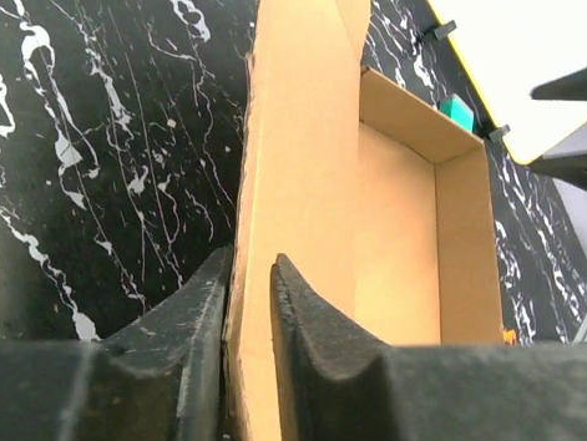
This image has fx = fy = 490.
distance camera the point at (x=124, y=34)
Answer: Estimated at 332 mm.
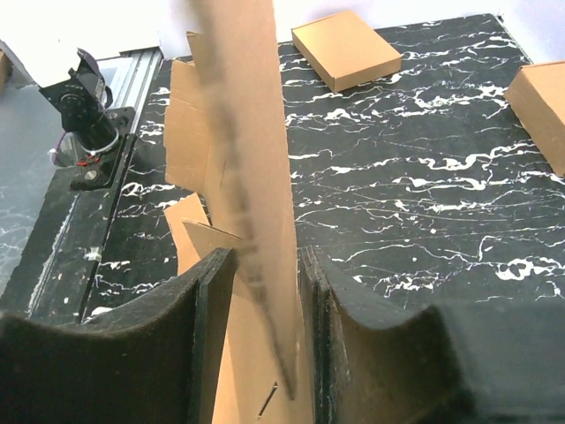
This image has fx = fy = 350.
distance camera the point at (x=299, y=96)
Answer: Estimated at 625 mm.
